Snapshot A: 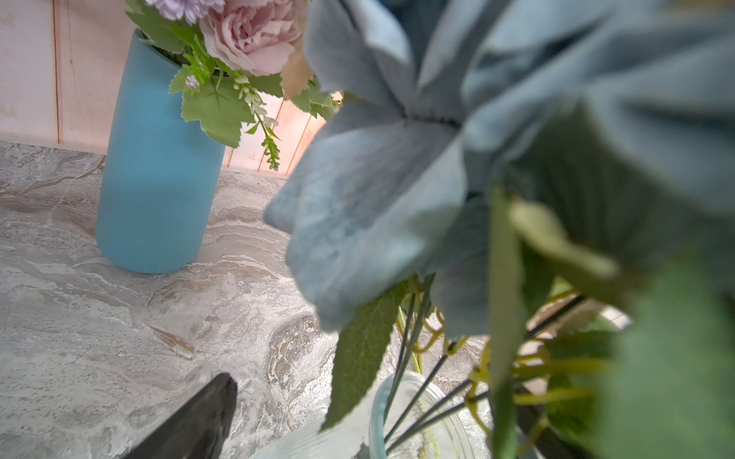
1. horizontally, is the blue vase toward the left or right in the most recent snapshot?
left
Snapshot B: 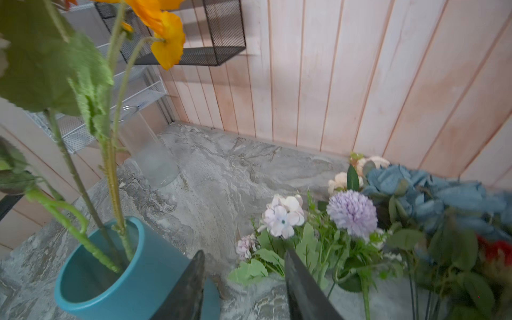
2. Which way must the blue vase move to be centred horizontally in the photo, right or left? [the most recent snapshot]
right
